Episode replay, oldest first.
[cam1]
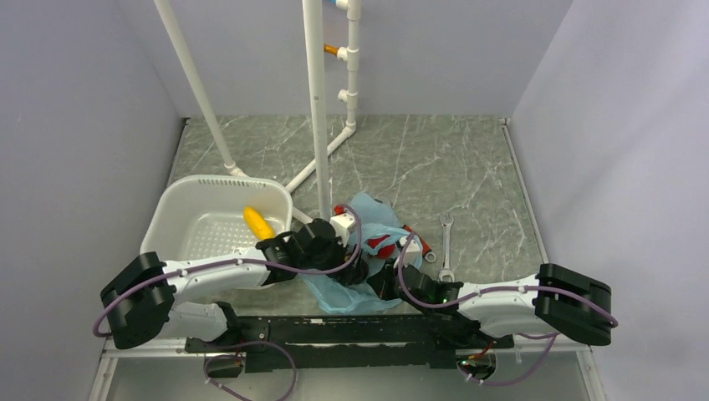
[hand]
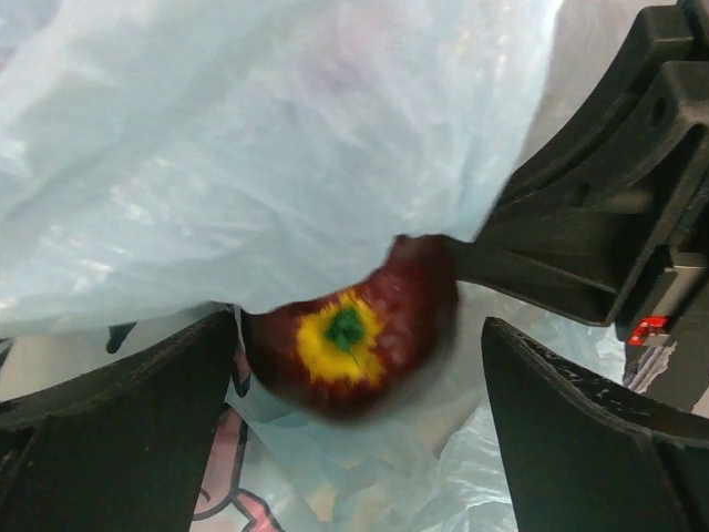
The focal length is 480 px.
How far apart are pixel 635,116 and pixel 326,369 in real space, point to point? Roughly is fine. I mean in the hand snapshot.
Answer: Roughly 11 centimetres.
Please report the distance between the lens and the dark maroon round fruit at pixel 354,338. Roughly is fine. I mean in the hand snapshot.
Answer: Maybe 14 centimetres.
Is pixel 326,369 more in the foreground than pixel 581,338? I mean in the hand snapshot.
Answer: yep
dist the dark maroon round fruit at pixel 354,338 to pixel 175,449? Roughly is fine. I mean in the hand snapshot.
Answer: I'd say 6 centimetres.
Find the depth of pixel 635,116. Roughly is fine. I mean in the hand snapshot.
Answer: Approximately 13 centimetres.
